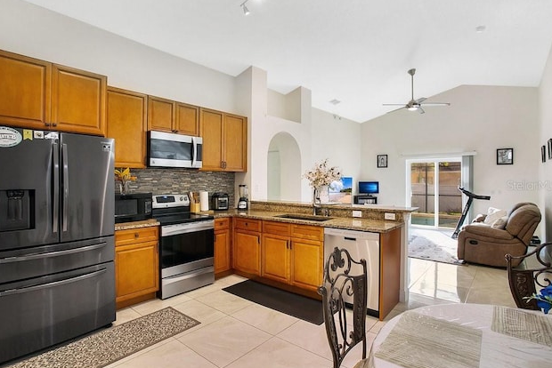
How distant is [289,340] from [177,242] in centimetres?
169

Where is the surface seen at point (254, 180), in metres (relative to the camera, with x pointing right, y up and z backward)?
(-0.36, 0.06, -4.73)

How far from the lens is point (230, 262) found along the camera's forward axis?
4057 mm

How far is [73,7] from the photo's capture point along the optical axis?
3023 millimetres

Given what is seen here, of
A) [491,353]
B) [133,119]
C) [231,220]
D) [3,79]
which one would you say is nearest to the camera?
[491,353]

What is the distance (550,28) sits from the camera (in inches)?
158

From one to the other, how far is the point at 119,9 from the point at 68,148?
68.7 inches

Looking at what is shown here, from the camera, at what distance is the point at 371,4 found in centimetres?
344

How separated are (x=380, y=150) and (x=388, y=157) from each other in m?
0.32

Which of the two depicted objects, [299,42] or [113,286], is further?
[299,42]

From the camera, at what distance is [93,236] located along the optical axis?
2558 millimetres

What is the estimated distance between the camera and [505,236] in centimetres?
450

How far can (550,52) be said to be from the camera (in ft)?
14.7

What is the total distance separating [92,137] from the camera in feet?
8.35

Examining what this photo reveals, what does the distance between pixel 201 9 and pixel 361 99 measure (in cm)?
461

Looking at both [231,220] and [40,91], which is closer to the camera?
[40,91]

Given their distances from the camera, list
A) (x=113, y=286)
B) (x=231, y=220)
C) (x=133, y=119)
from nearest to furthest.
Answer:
(x=113, y=286), (x=133, y=119), (x=231, y=220)

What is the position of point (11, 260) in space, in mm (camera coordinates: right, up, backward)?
(-1955, -562, -2128)

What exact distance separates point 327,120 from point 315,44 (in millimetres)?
3394

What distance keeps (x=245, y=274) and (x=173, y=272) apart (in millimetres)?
1056

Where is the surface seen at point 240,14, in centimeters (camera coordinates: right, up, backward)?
(-42, 201, -344)

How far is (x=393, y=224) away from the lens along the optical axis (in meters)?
3.09

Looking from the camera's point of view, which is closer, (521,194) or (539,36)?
(539,36)
